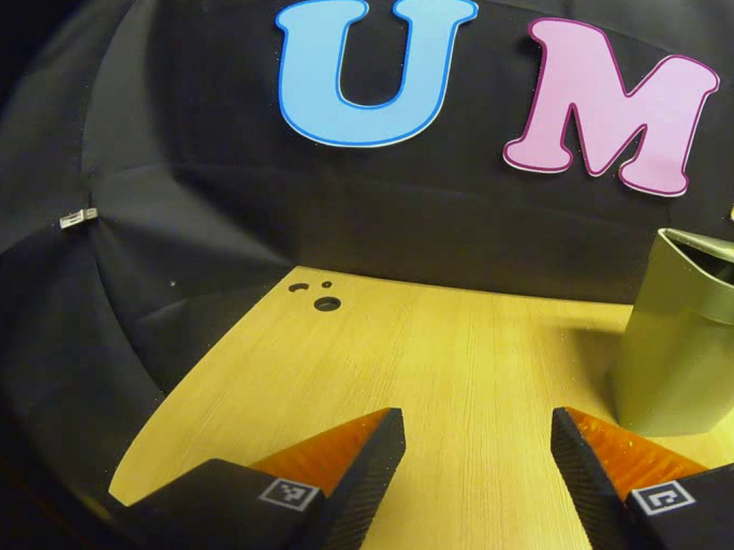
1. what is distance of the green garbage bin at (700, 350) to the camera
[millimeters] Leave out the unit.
212
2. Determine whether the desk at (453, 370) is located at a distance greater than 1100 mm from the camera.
no
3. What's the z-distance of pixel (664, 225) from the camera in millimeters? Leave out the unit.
428
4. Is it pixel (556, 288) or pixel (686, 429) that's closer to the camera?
pixel (686, 429)
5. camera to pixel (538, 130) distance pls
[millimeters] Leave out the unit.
426
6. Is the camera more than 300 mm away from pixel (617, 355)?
yes
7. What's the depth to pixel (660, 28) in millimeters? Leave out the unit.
243
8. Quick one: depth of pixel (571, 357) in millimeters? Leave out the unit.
465
